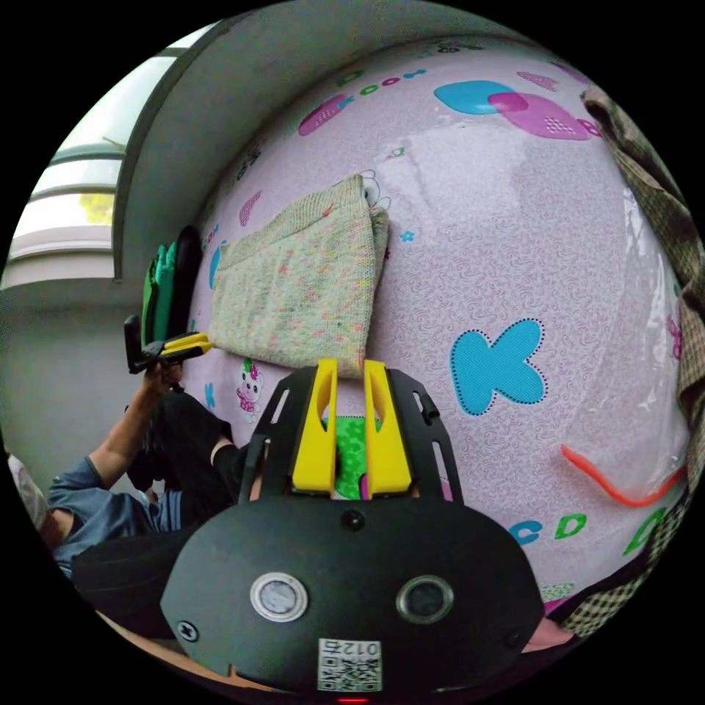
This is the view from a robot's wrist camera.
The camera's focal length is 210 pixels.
### Is pixel x=469, y=496 less than 0.06 m from the camera? Reply YES or NO.
NO

### what depth is pixel x=399, y=197 at
Reply in plain English.
That's 0.173 m.

### Judge whether pixel x=204, y=394 lies more than 0.22 m away from the camera. Reply YES or NO.
YES

